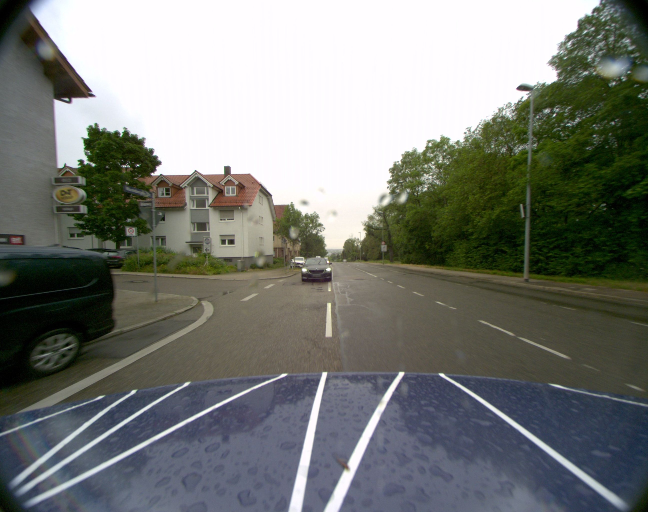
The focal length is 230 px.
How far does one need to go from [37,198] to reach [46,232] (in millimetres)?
1178

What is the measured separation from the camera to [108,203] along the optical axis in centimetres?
1904

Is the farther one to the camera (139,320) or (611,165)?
(611,165)

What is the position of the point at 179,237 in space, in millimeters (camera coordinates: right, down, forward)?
(-15902, -2319, 24813)

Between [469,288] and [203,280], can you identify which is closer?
[469,288]

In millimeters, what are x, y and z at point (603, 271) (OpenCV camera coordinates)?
(14304, 646, 11708)

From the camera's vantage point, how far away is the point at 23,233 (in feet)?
24.7

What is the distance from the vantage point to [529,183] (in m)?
11.9

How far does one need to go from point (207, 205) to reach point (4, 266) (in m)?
24.7

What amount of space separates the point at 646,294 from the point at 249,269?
83.4 feet

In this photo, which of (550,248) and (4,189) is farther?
(550,248)

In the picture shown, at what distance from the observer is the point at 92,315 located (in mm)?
3710

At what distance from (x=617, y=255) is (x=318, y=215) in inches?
1369

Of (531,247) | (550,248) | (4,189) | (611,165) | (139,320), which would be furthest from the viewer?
(531,247)

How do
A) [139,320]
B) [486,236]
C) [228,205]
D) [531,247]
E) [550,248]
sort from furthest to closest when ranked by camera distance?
1. [228,205]
2. [486,236]
3. [531,247]
4. [550,248]
5. [139,320]

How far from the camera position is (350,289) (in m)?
9.78

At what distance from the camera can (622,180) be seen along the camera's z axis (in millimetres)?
9893

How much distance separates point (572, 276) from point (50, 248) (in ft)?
75.1

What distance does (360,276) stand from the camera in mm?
14404

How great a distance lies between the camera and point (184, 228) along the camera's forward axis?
24755 mm

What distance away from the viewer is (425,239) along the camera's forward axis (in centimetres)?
3616

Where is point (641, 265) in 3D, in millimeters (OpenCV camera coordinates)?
(14609, 304, 10511)

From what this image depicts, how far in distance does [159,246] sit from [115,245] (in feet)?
15.7
